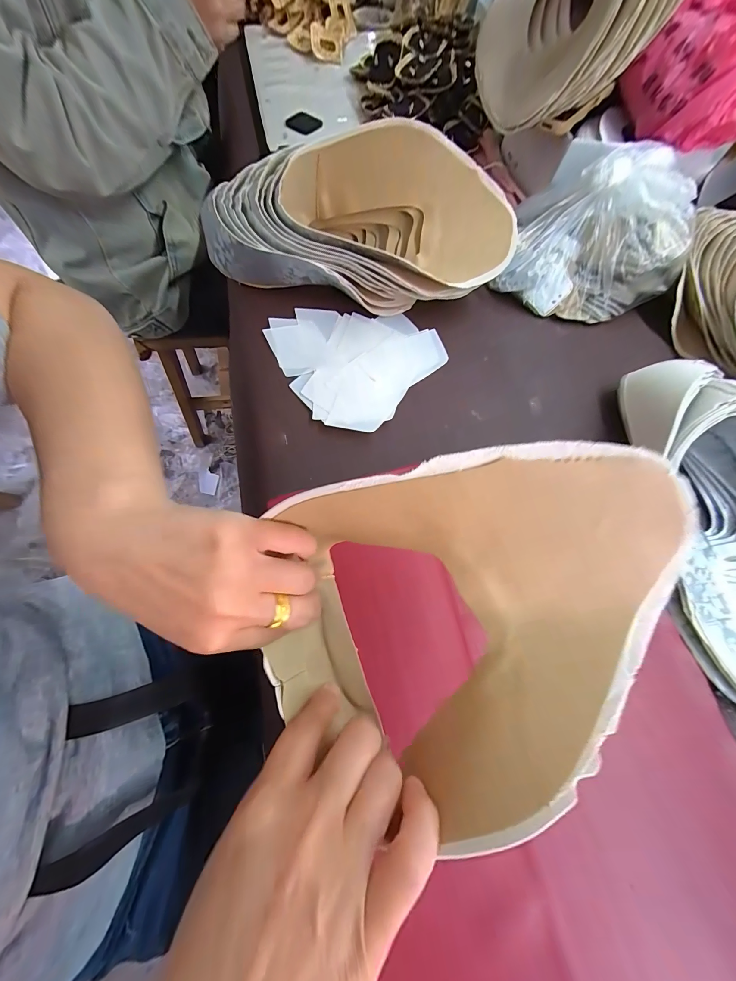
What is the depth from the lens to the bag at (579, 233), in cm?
37.6
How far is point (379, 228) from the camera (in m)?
0.293
